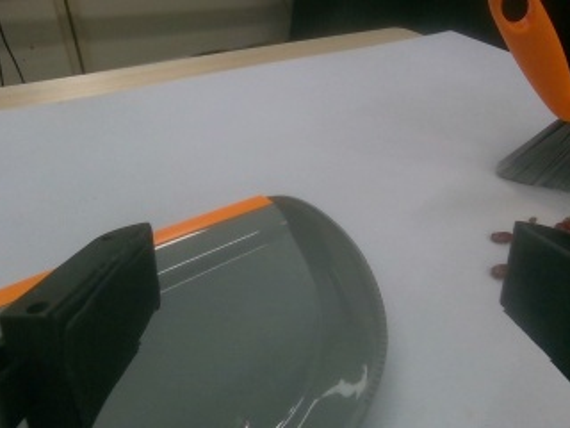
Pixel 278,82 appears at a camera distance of 41.0 centimeters.
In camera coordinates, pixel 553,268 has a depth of 7.1 centimeters.
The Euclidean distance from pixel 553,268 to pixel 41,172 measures 28.7 centimeters.
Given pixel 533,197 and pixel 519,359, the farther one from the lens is pixel 533,197.
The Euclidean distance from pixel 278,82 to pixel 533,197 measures 26.2 centimeters.
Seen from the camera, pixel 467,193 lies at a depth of 28.7 centimeters.
